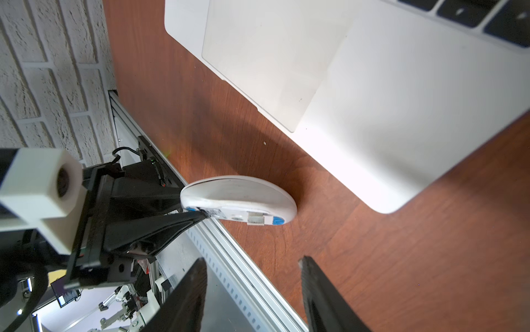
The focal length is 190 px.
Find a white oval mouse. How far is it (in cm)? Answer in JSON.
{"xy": [232, 197], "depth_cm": 15.3}
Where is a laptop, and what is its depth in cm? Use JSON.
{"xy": [413, 84], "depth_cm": 9.9}
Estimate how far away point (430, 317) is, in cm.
13.3
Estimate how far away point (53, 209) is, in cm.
11.1
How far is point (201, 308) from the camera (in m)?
0.087
